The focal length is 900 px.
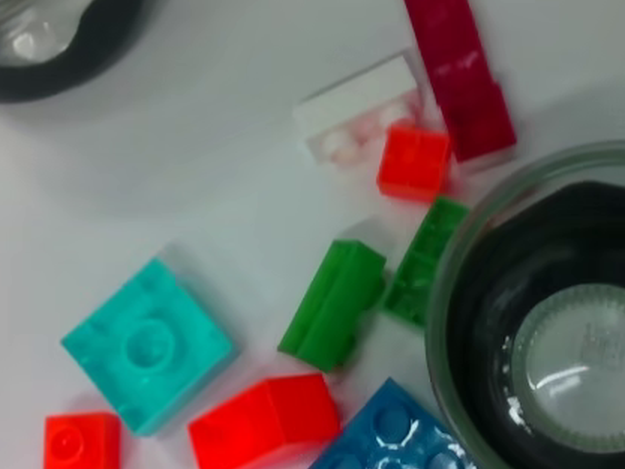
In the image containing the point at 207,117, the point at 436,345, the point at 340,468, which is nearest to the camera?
the point at 436,345

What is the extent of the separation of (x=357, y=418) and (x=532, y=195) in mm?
65

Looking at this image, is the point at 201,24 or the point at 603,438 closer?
the point at 603,438

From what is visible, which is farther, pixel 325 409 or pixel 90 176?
pixel 90 176

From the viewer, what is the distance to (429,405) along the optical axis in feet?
0.699

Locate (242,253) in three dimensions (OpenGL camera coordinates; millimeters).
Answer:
(-18, -5, -235)

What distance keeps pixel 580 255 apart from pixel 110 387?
0.384 feet

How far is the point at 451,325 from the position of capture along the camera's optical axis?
18.8cm

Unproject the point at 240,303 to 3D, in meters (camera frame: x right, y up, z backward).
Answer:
(-0.018, -0.017, -0.231)

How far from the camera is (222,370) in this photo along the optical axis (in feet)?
0.742

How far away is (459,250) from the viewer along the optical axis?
0.185m

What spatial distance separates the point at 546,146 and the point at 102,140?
11.8 centimetres

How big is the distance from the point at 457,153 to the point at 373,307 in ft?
0.143

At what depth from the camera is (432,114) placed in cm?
23.4

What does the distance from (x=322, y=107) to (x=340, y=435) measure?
0.082 m

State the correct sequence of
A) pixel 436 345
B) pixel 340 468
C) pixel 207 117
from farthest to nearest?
pixel 207 117 > pixel 340 468 > pixel 436 345

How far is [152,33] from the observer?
0.853ft

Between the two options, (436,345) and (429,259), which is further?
(429,259)

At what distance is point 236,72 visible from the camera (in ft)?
0.824

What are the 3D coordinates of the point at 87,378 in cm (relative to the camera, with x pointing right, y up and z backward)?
(-5.6, -3.6, -23.3)

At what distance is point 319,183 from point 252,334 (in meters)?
0.043

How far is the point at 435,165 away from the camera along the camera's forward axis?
22.0 cm

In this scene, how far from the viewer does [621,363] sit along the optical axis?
0.206 metres
